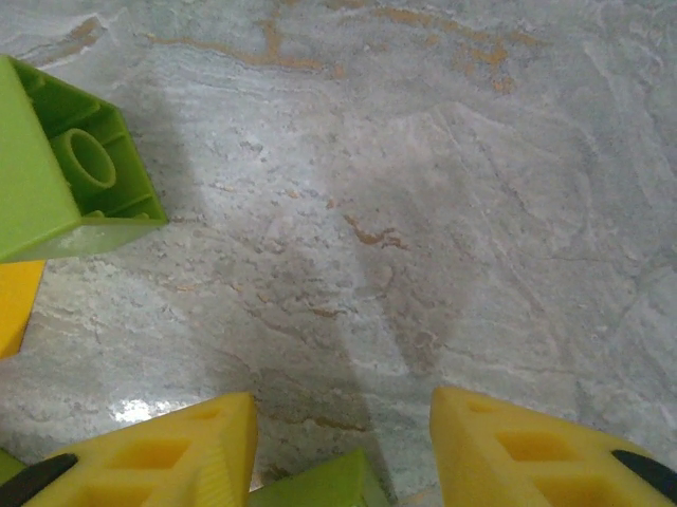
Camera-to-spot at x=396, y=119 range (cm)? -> 9.6 centimetres
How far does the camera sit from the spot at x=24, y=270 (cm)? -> 10.1 centimetres
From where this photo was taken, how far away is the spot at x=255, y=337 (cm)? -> 10.1 centimetres
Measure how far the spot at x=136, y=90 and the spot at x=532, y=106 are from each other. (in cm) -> 9.4 centimetres
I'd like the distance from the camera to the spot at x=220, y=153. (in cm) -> 9.9 centimetres
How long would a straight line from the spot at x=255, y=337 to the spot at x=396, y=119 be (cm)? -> 6.2 centimetres
